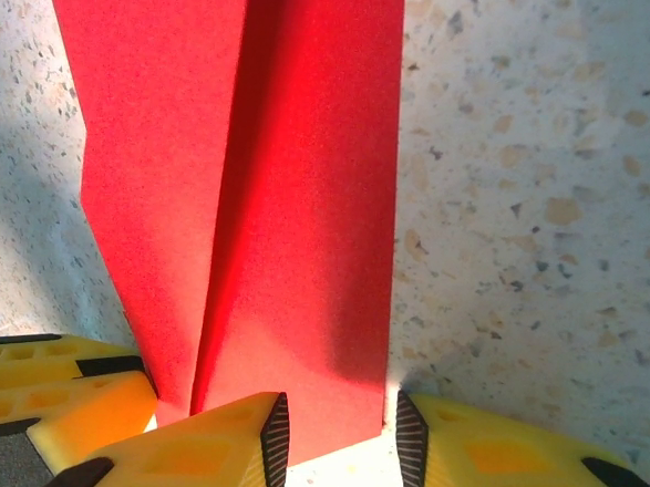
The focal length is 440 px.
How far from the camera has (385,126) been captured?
0.232 feet

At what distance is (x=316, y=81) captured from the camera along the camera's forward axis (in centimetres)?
7.4

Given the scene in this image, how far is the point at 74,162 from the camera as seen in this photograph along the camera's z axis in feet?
0.452

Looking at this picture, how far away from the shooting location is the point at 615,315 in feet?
0.198

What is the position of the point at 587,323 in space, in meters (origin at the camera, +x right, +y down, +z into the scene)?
(0.039, 0.012, 0.063)

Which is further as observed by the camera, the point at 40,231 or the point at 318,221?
the point at 40,231

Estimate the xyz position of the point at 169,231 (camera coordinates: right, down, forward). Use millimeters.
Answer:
(-40, -3, 114)

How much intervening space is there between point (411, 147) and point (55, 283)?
178 mm

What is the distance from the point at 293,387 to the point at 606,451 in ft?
0.222

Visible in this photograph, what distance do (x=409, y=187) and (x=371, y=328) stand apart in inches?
1.21

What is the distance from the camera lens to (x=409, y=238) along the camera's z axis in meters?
0.076

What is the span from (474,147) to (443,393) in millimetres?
48

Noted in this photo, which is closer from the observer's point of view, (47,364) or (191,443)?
(191,443)

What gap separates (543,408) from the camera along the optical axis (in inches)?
2.84

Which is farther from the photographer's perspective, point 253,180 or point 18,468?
point 18,468

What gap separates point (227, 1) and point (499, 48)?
0.161ft

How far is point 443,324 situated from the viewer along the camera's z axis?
0.078 metres

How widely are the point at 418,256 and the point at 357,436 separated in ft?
0.174

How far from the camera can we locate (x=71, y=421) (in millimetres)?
117

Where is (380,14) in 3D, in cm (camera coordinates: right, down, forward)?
(0.8, -3.4, 6.5)

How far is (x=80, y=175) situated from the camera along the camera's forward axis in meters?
0.139

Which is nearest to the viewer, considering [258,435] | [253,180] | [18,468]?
[258,435]

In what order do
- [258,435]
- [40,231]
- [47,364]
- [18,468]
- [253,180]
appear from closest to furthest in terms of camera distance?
1. [258,435]
2. [253,180]
3. [18,468]
4. [47,364]
5. [40,231]
